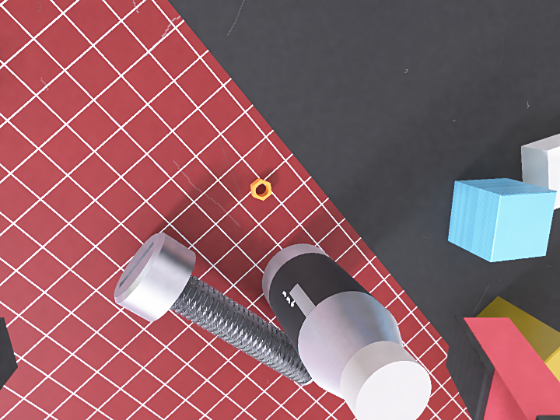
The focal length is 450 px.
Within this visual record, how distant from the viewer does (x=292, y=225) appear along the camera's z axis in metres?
0.245

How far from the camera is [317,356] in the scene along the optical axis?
176 mm

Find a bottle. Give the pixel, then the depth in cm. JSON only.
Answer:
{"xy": [344, 335], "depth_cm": 17.1}

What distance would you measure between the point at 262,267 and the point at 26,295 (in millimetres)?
117

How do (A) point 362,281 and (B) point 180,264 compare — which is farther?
(A) point 362,281

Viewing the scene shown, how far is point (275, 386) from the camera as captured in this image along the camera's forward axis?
270 millimetres

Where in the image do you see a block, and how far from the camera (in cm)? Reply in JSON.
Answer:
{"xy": [501, 218], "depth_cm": 23.7}

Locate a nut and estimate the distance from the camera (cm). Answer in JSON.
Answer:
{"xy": [265, 194], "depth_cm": 23.2}

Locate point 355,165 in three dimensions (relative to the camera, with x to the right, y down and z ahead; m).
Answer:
(0.041, -0.025, 0.247)

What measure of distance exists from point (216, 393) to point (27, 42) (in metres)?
0.203

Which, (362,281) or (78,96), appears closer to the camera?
(78,96)

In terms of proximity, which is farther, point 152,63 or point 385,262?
point 385,262

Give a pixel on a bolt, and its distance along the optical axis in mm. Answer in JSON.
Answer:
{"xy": [201, 304], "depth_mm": 213}

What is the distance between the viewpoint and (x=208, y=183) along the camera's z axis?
0.226 meters

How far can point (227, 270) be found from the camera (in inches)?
9.49

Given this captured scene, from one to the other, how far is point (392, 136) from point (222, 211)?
10.2 cm

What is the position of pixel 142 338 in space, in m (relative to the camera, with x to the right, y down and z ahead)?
(-0.073, 0.068, 0.237)

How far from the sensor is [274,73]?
22.1cm

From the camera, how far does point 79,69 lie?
0.644 feet

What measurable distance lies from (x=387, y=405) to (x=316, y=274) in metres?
0.068

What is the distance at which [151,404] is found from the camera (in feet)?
0.816
